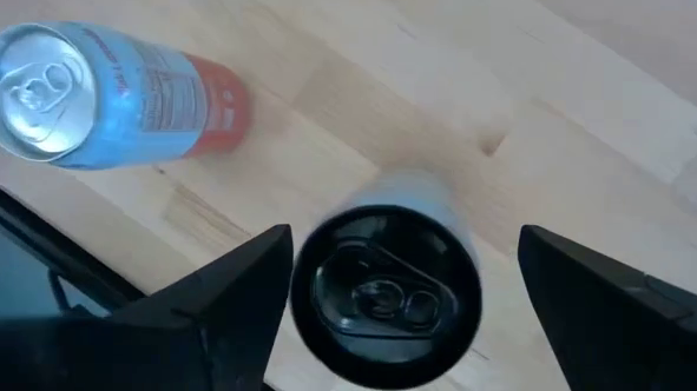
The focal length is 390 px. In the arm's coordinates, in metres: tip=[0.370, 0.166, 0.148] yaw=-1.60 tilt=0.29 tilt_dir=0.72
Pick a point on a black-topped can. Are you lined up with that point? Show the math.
Black-topped can: pixel (386, 292)
Spot straight below the gripper: (413, 245)
Error right in the image: about -0.007 m
Error up in the image: about -0.012 m
Image right, in the arm's axes = (cos(yaw), sin(yaw)) = (cos(-1.60), sin(-1.60)) = (-0.029, -1.000)
Image up, in the arm's axes = (-sin(yaw), cos(yaw)) = (1.000, -0.029)
Move = error right * image right + error up * image up = -0.007 * (-0.029, -1.000) + (-0.012) * (1.000, -0.029) = (-0.012, 0.007) m
New position = tip + move = (0.370, 0.166) + (-0.012, 0.007) = (0.358, 0.173) m
Length of the move = sqrt((-0.012)^2 + 0.007^2) = 0.014 m
Lined up (within 0.02 m)? 0.014 < 0.02, so yes
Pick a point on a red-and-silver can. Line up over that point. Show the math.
Red-and-silver can: pixel (112, 98)
Spot straight below the gripper: (413, 245)
Error right in the image: about -0.126 m
Error up in the image: about 0.043 m
Image right, in the arm's axes = (cos(yaw), sin(yaw)) = (cos(-1.60), sin(-1.60)) = (-0.029, -1.000)
Image up, in the arm's axes = (-sin(yaw), cos(yaw)) = (1.000, -0.029)
Move = error right * image right + error up * image up = -0.126 * (-0.029, -1.000) + 0.043 * (1.000, -0.029) = (0.047, 0.125) m
New position = tip + move = (0.370, 0.166) + (0.047, 0.125) = (0.417, 0.291) m
Length of the move = sqrt(0.047^2 + 0.125^2) = 0.134 m
Lined up already (within 0.02 m)? 0.134 >= 0.02, so no
